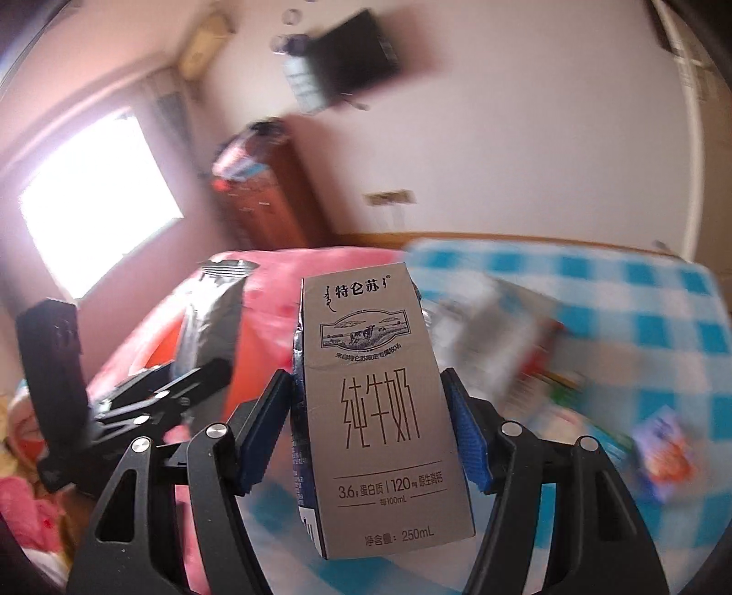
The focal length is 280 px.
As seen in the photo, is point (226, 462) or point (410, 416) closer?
point (226, 462)

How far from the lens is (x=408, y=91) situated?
1.142 metres

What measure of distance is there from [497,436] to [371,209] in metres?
1.947

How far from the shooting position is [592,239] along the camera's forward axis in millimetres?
1078

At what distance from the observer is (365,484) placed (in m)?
0.079

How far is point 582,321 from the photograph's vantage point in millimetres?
264

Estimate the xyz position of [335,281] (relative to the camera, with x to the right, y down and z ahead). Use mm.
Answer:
(-16, -10, 133)

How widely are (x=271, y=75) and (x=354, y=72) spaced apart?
81.1 cm

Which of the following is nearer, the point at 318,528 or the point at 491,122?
the point at 318,528

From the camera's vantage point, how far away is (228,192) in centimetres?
222.7

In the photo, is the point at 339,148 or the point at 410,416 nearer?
the point at 410,416

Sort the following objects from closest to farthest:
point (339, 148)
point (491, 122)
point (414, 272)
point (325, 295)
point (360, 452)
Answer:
point (360, 452) < point (325, 295) < point (414, 272) < point (491, 122) < point (339, 148)

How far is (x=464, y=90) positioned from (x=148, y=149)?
8.790 ft

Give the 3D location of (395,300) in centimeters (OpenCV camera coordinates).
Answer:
(1.2, -0.1, 12.3)

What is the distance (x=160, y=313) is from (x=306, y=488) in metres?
1.721

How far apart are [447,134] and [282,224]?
1.407 m

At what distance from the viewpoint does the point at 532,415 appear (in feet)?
0.662

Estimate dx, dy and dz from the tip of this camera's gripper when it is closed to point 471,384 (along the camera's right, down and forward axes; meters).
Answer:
(0.090, 0.035, 0.101)

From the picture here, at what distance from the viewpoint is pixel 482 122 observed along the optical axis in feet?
3.490

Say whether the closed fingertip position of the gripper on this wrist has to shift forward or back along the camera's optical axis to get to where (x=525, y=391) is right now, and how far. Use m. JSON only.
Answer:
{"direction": "forward", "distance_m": 0.091}

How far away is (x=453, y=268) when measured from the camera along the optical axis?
437mm

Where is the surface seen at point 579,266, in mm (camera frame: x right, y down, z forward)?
(310, -54, 327)

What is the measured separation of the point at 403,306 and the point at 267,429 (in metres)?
0.074

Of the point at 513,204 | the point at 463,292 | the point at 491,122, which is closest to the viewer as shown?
the point at 463,292

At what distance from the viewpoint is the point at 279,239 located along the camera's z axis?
88.69 inches

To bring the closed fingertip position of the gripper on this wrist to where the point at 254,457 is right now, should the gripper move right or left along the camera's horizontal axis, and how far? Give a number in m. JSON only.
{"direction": "left", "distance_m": 0.035}

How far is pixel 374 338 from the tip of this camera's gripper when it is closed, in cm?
2.8
